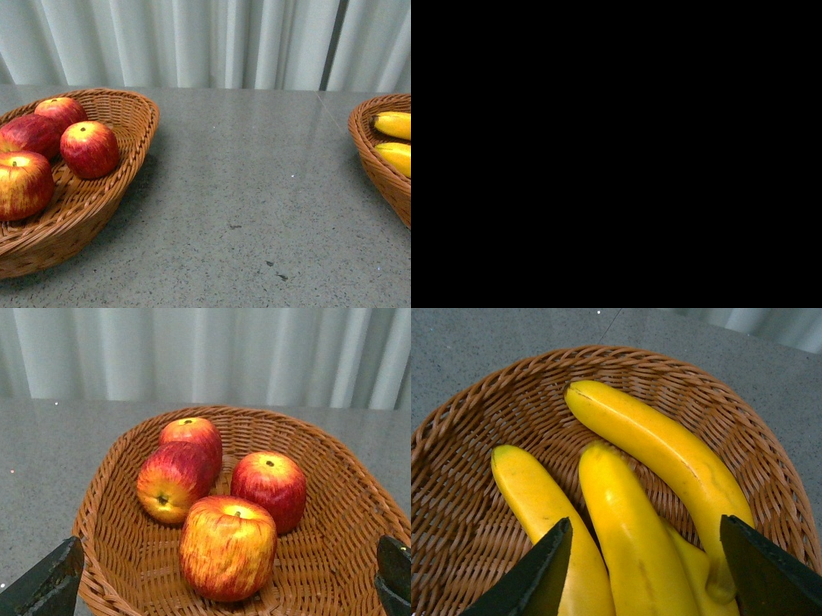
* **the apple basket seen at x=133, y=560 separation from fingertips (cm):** 19
